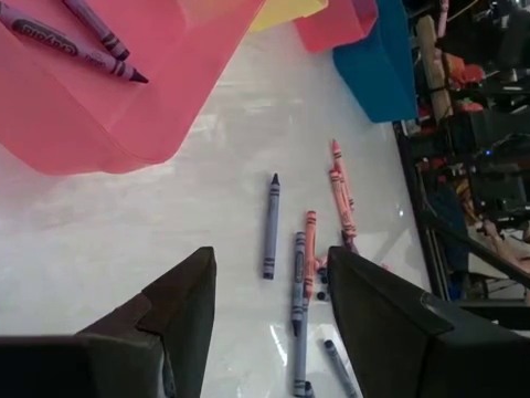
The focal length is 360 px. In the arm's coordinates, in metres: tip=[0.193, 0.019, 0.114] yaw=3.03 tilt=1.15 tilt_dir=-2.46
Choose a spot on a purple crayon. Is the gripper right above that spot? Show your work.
Purple crayon: pixel (18, 21)
Spot straight below the gripper: (68, 288)
Gap right in the picture ≈ -0.052 m
Gap up in the picture ≈ 0.106 m
Picture right, in the arm's axes = (cos(yaw), sin(yaw)) = (cos(3.03), sin(3.03)) = (-0.994, 0.111)
Picture up, in the arm's axes = (-sin(yaw), cos(yaw)) = (-0.111, -0.994)
Move = gap right × picture right + gap up × picture up = -0.052 × (-0.994, 0.111) + 0.106 × (-0.111, -0.994) = (0.040, -0.111) m
Target = tip + move = (0.193, 0.019) + (0.040, -0.111) = (0.233, -0.092) m
Length of the move = √(0.040² + (-0.111)²) = 0.118 m
Lined up (within 0.02 m)? 0.118 ≥ 0.02, so no
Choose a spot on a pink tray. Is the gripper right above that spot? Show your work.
Pink tray: pixel (78, 122)
Spot straight below the gripper: (68, 288)
Gap right in the picture ≈ -0.043 m, after correcting for the viewing angle (in raw pixels, the point is right of the landing spot)
Gap up in the picture ≈ 0.043 m
Picture right, in the arm's axes = (cos(yaw), sin(yaw)) = (cos(3.03), sin(3.03)) = (-0.994, 0.111)
Picture up, in the arm's axes = (-sin(yaw), cos(yaw)) = (-0.111, -0.994)
Move = gap right × picture right + gap up × picture up = -0.043 × (-0.994, 0.111) + 0.043 × (-0.111, -0.994) = (0.038, -0.048) m
Target = tip + move = (0.193, 0.019) + (0.038, -0.048) = (0.231, -0.029) m
Length of the move = √(0.038² + (-0.048)²) = 0.061 m
Lined up (within 0.02 m)? 0.061 ≥ 0.02, so no
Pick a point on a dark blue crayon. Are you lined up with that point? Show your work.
Dark blue crayon: pixel (273, 213)
Spot straight below the gripper: (68, 288)
Gap right in the picture ≈ 0.162 m
Gap up in the picture ≈ 0.078 m
Picture right, in the arm's axes = (cos(yaw), sin(yaw)) = (cos(3.03), sin(3.03)) = (-0.994, 0.111)
Picture up, in the arm's axes = (-sin(yaw), cos(yaw)) = (-0.111, -0.994)
Move = gap right × picture right + gap up × picture up = 0.162 × (-0.994, 0.111) + 0.078 × (-0.111, -0.994) = (-0.170, -0.060) m
Target = tip + move = (0.193, 0.019) + (-0.170, -0.060) = (0.023, -0.041) m
Length of the move = √((-0.170)² + (-0.060)²) = 0.180 m
Lined up (within 0.02 m)? 0.180 ≥ 0.02, so no
